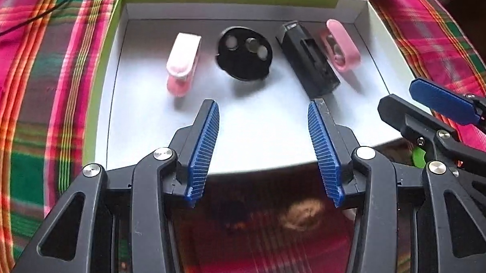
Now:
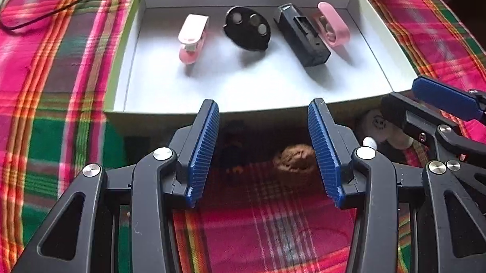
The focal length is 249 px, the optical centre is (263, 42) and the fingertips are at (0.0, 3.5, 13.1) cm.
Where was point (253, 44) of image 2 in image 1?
[252, 73]
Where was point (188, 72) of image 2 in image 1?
[178, 105]
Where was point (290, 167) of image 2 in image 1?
[297, 225]
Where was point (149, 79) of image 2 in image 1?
[133, 111]
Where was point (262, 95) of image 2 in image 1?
[263, 134]
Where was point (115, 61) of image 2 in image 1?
[94, 87]
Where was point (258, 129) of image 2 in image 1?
[260, 178]
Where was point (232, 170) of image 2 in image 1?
[233, 226]
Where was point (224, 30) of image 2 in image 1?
[218, 58]
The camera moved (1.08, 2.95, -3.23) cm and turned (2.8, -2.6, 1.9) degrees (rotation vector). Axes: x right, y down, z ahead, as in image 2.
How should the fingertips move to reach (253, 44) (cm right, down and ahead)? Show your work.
In image 1: (252, 73)
Lens distortion: small
With the camera's turn undone = (252, 73) rotated by (-2.8, 2.6, -1.9) degrees = (265, 86)
Disparity in y = 86 − 44 = 42 px
Pixels from centre = 86 − 42 = 44 px
Depth = (focal length × move down − pixels from centre × move ahead) ÷ disparity = (249 × 2.95 − 44 × (-3.23)) ÷ 42 = (734.55 − (-142.12)) ÷ 42 = 876.67 ÷ 42 = 20.9 cm
Right of the camera = (x − centre x) × depth ÷ focal length = (253 − 263) × 20.9 ÷ 249 = -0.8 cm
Down from the camera = (y − centre y) × depth ÷ focal length = (44 − 42) × 20.9 ÷ 249 = 0.2 cm
Offset = (right, down, depth) − fingertips = (-0.8, 0.2, 20.9) − (0.0, 3.5, 13.1) = (-0.8, -3.3, 7.8) cm
Would closing now pinch that exact spot? no
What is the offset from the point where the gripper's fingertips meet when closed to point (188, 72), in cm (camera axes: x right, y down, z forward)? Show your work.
In image 1: (178, 105)
Lens distortion: small
With the camera's turn undone = (178, 105) rotated by (-2.8, 2.6, -1.9) degrees = (192, 120)
Disparity in y = 120 − 72 = 48 px
Pixels from centre = 120 − 42 = 78 px
Depth = (focal length × move down − pixels from centre × move ahead) ÷ disparity = (249 × 2.95 − 78 × (-3.23)) ÷ 48 = (734.55 − (-251.94)) ÷ 48 = 986.49 ÷ 48 = 20.6 cm
Right of the camera ≈ -6.4 cm
Down from the camera ≈ 2.6 cm
Offset = (right, down, depth) − fingertips = (-6.4, 2.6, 20.6) − (0.0, 3.5, 13.1) = (-6.4, -0.9, 7.5) cm
Would closing now pinch that exact spot? no
